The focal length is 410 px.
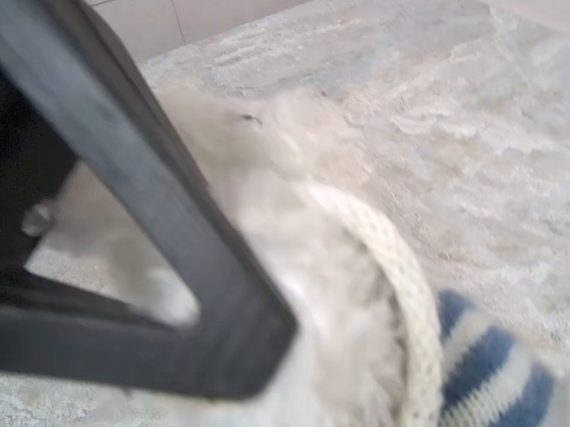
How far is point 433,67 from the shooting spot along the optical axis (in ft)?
1.531

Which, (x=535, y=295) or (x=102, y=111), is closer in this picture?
(x=102, y=111)

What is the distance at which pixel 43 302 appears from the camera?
0.231 feet

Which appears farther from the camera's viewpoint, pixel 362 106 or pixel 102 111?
pixel 362 106

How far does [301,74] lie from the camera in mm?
481

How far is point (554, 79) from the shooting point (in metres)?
0.425

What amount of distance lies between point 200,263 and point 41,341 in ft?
0.083

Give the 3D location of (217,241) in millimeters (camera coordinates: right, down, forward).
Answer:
(-10, 4, 64)

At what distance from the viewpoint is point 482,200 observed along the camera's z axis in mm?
318

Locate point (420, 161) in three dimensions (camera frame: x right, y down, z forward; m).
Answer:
(0.125, -0.043, 0.359)

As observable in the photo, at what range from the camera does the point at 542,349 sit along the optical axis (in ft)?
0.752

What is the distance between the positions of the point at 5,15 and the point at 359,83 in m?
0.429

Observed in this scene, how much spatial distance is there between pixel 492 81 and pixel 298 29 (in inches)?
10.29

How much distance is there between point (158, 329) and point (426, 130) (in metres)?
0.370

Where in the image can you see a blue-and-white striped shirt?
(496, 401)

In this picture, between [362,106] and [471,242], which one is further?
[362,106]

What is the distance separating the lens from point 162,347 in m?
0.065

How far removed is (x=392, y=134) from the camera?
0.389 metres
